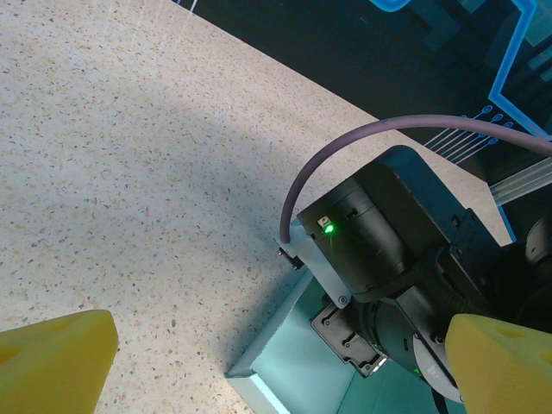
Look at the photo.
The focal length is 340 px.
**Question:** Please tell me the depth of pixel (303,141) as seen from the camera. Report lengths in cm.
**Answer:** about 45.5 cm

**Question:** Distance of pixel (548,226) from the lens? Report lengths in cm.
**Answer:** about 15.0 cm

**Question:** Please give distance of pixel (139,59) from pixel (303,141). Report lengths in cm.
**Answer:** about 21.9 cm

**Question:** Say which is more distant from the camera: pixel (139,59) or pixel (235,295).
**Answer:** pixel (139,59)

